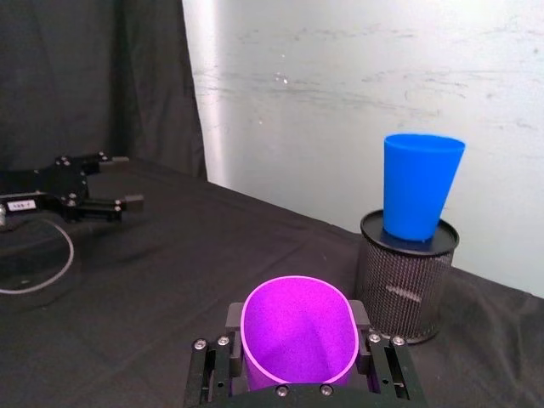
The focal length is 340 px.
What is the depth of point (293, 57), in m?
0.801
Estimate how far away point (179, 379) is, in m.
0.267
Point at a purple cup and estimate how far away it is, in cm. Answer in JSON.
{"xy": [299, 327], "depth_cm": 16.9}
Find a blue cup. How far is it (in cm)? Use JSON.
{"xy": [422, 161], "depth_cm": 25.1}
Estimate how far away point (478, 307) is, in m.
0.343
